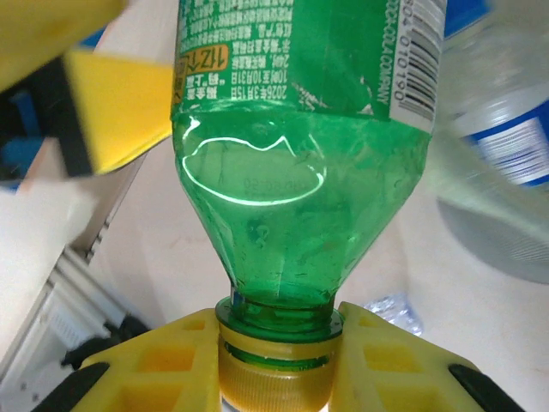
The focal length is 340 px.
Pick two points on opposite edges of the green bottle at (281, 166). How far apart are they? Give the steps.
Actual span ≈ 5.2 cm
Opposite edges: (175, 161), (420, 174)
Span in the image = √((420 - 175)² + (174 - 161)²) = 245 px
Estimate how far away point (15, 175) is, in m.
0.14
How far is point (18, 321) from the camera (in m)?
0.63
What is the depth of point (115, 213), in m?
0.61
